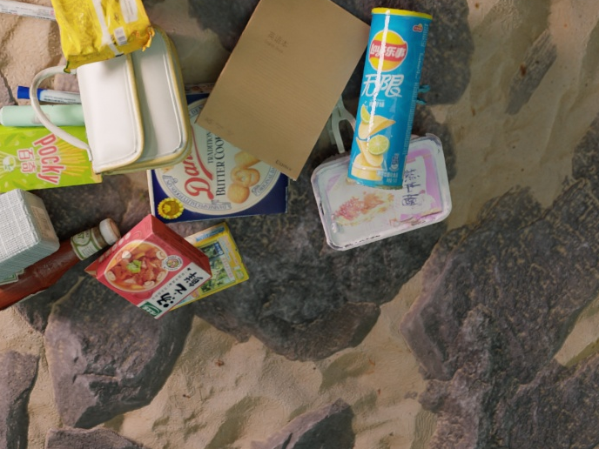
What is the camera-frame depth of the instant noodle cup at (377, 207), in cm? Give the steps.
Edge pixels: (317, 208), (447, 177)
Physical span across the view ≈ 17.7 cm
Apparent span = √((447 − 317)² + (208 − 177)²) = 134 px
Focal length ≈ 800 px
Distance from the camera = focal length × physical span ÷ apparent span = 800 × 17.7 ÷ 134 = 105.7 cm
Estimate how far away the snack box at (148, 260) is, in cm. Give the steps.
Edge pixels: (122, 297), (187, 240)
Physical span across the view ≈ 11.3 cm
Apparent span = √((187 − 122)² + (297 − 240)²) = 86 px
Distance from the camera = focal length × physical span ÷ apparent span = 800 × 11.3 ÷ 86 = 105.1 cm
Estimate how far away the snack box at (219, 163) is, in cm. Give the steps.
Edge pixels: (147, 178), (288, 178)
Physical span across the view ≈ 17.9 cm
Apparent span = 288 − 147 = 141 px
Distance from the camera = focal length × physical span ÷ apparent span = 800 × 17.9 ÷ 141 = 101.6 cm
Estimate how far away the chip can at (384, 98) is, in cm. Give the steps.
Edge pixels: (402, 10), (375, 187)
Physical span across the view ≈ 21.5 cm
Apparent span = √((402 − 375)² + (187 − 10)²) = 179 px
Distance from the camera = focal length × physical span ÷ apparent span = 800 × 21.5 ÷ 179 = 96.1 cm
